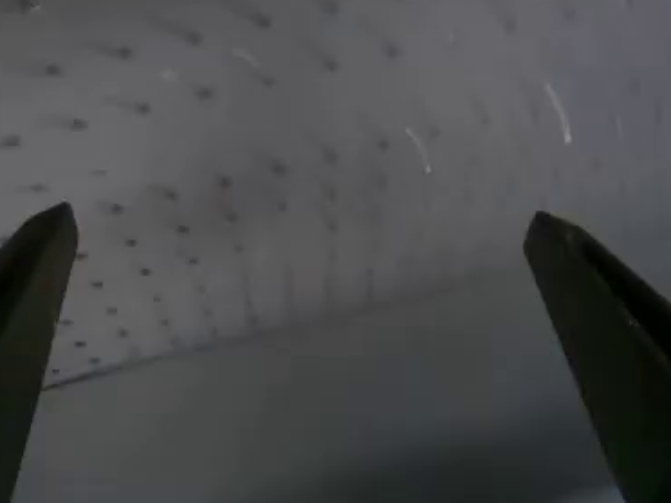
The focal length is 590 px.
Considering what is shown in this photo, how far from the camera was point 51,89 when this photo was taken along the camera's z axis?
8.97 inches

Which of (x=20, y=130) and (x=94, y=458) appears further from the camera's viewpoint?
(x=94, y=458)

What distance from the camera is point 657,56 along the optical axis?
12.50 inches

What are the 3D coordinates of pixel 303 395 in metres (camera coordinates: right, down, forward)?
(-0.019, 0.086, 0.353)

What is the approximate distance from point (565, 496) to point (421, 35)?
23.9cm

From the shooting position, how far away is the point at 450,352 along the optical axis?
0.367 meters

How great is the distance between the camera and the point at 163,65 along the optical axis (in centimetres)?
23.7

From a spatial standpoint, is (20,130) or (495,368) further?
(495,368)

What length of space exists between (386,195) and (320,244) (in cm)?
4.7

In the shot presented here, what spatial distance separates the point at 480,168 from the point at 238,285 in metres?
0.151

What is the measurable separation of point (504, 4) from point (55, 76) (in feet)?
0.629

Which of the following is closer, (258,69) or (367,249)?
(258,69)

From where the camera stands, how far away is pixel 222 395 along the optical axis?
352 mm

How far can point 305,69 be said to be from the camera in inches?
10.27

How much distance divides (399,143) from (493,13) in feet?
0.238

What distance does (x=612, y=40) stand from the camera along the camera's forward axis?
0.986ft

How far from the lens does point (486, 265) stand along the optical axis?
1.298 ft

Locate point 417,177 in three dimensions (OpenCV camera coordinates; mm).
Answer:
(43, -40, 331)

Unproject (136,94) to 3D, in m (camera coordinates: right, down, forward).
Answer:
(-0.084, -0.066, 0.242)

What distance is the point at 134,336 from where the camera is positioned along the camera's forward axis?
1.142 feet

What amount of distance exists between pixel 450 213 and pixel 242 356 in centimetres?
15.2
